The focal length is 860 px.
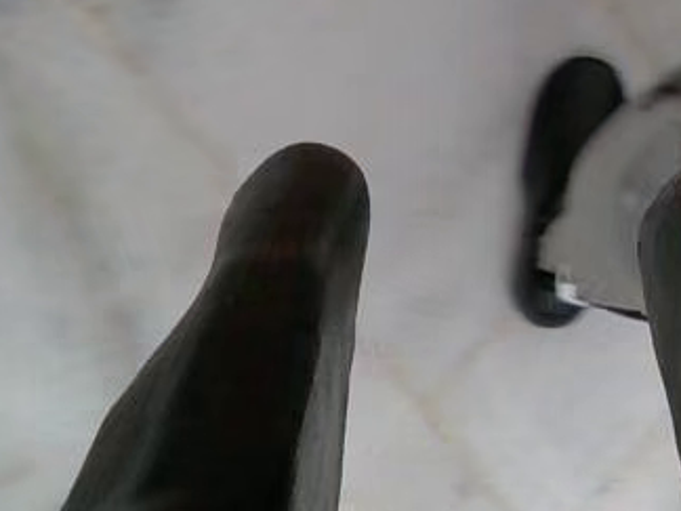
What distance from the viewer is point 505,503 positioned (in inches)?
25.83

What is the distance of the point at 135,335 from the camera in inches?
26.23

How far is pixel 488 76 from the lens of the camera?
59.8 centimetres

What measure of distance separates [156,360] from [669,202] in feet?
0.201

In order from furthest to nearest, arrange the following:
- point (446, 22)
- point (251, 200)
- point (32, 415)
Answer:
point (32, 415) > point (446, 22) > point (251, 200)

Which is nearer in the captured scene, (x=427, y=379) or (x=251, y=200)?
(x=251, y=200)

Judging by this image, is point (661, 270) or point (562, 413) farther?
point (562, 413)

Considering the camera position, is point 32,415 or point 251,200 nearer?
point 251,200

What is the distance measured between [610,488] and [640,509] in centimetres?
2.8

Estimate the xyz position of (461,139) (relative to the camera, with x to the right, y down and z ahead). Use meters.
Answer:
(0.087, -0.083, 0.608)

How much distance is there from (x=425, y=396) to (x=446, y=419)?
2.4 cm

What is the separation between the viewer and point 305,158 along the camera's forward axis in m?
0.101

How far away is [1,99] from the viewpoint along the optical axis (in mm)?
643

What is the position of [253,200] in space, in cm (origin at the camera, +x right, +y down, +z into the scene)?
(-0.9, -0.6, 9.2)

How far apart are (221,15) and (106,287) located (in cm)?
21.9

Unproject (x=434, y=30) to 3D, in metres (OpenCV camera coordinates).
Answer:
(0.066, -0.161, 0.596)

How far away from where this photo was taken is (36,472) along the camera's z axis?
2.288 feet

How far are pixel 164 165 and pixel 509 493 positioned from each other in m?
0.356

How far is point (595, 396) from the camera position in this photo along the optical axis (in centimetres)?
63.1

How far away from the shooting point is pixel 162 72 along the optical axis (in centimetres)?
62.4

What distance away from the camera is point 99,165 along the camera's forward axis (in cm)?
64.3

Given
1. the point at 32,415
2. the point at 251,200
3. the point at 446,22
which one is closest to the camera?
the point at 251,200

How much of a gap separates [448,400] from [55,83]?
37.0 centimetres
